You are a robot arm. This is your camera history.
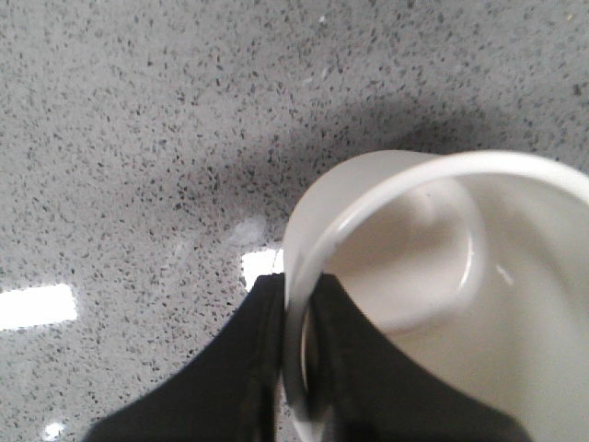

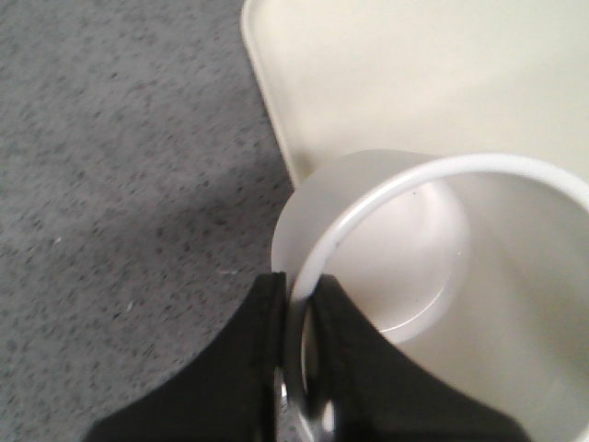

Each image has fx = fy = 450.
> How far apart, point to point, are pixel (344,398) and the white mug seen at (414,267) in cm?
13.0 centimetres
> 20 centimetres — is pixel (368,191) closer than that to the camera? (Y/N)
Y
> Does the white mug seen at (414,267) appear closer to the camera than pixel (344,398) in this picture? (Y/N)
N
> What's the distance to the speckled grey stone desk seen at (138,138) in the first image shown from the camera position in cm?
21.1 centimetres
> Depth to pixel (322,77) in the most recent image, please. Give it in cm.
28.6 centimetres
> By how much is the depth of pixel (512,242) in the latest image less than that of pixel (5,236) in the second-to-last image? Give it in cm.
6.7 centimetres
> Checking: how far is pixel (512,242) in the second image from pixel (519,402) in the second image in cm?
5.2 centimetres
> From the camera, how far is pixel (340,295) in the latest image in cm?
10.4 centimetres
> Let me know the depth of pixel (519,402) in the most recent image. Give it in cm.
14.5 centimetres
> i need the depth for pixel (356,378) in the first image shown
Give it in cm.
7.1 centimetres
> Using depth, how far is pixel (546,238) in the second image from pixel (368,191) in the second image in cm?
7.5 centimetres
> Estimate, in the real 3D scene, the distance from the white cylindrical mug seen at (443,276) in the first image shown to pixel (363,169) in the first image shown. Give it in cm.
5.8 centimetres
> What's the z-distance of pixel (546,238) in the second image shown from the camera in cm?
14.1 centimetres
